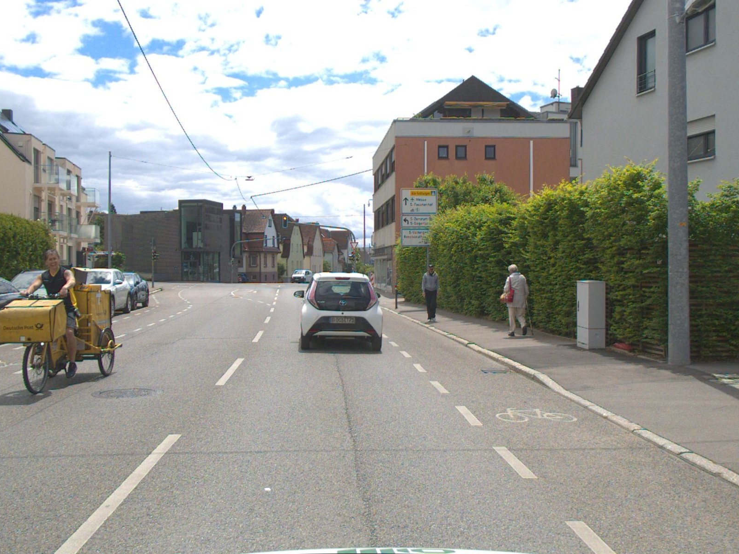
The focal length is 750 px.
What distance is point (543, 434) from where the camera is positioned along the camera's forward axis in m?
7.33

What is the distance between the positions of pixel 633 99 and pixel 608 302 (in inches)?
461

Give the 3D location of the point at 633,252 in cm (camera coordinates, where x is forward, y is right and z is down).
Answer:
(1293, 455, -40)

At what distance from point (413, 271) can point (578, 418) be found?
2511 centimetres

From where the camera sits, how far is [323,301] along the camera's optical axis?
1407cm

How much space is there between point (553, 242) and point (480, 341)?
2.63m

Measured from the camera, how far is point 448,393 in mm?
9666

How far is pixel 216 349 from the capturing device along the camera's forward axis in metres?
14.6

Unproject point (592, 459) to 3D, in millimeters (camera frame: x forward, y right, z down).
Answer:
(6386, 1894, 1477)

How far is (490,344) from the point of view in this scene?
15.4 meters

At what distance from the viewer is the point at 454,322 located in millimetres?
21887

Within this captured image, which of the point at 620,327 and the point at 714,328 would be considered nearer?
the point at 714,328

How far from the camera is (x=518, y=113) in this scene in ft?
163

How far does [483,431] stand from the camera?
741cm

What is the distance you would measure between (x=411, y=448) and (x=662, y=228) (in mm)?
6991

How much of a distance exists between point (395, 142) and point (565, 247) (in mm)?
32520

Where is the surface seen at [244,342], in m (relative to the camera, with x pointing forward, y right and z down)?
(16.06, -2.69, 1.34)

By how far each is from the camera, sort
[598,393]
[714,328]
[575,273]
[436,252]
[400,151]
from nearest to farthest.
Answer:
1. [598,393]
2. [714,328]
3. [575,273]
4. [436,252]
5. [400,151]

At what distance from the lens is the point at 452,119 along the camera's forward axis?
47.1 m

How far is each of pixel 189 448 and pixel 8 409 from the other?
10.4 feet

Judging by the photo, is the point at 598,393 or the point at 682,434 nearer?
the point at 682,434

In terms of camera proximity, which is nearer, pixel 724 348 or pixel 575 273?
pixel 724 348

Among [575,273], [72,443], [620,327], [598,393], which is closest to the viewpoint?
[72,443]
